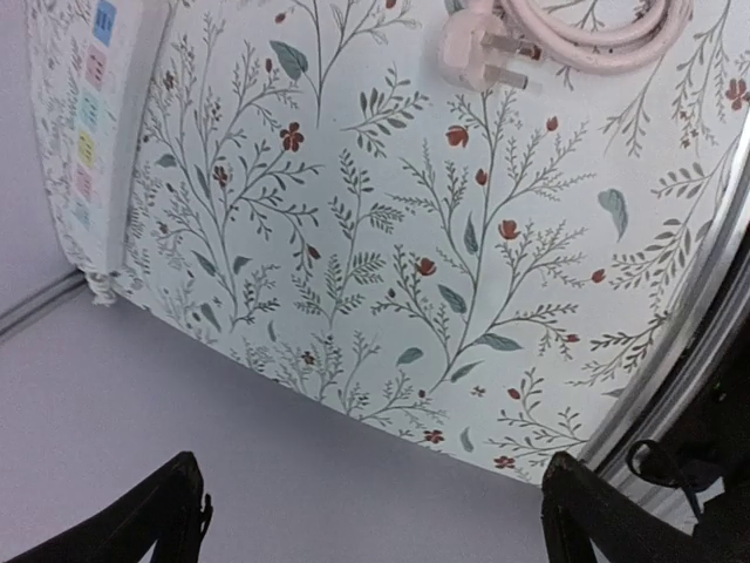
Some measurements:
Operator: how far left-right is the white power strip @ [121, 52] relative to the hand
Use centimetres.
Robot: 18.8 centimetres left
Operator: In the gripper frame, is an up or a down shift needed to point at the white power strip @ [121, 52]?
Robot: up
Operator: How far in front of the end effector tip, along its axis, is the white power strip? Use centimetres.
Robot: 21.3 centimetres
